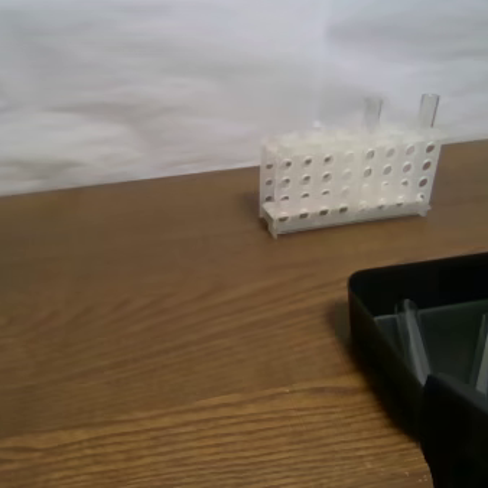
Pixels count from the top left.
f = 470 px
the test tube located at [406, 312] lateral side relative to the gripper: right
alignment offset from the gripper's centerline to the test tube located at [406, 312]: right by 157 mm and down by 147 mm
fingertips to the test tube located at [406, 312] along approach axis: 237 mm
